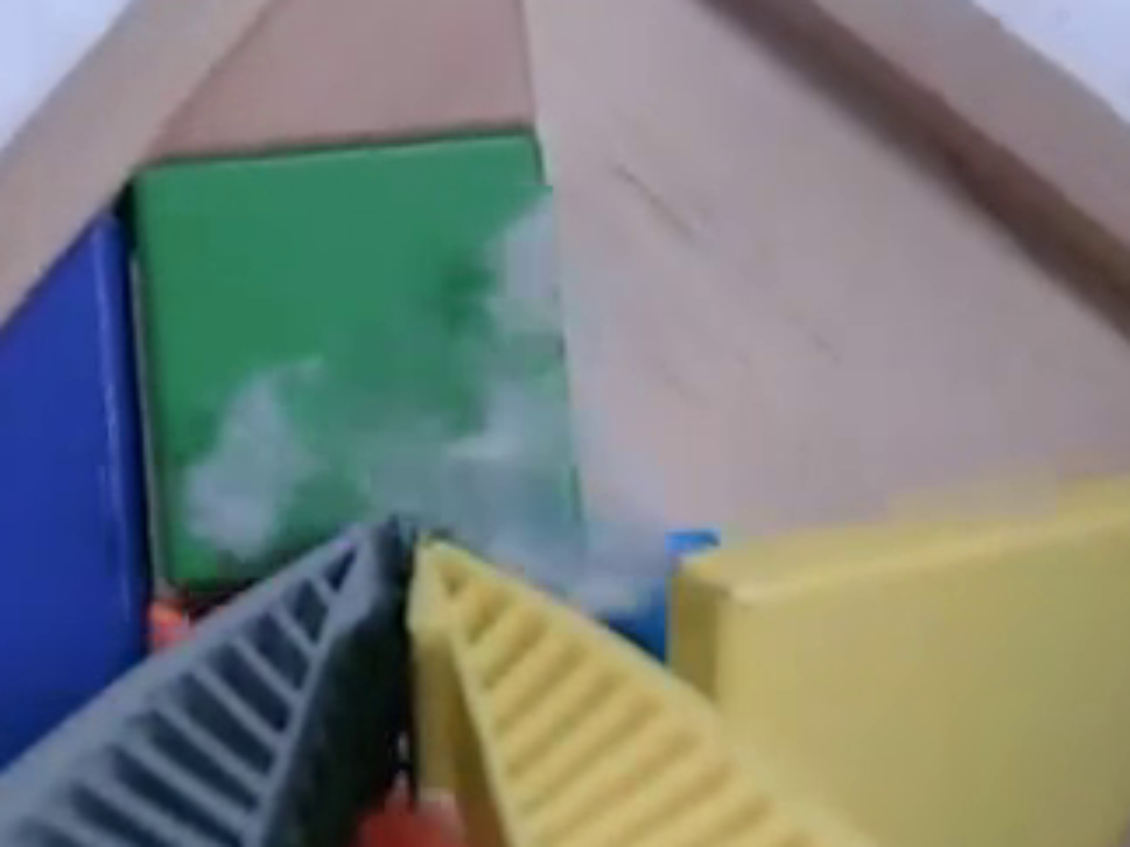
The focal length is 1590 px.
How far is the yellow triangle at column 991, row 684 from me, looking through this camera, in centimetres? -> 13 cm
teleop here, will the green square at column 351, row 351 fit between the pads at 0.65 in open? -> no
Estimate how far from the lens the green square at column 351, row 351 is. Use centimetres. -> 13 cm
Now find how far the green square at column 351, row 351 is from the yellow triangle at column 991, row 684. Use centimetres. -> 6 cm
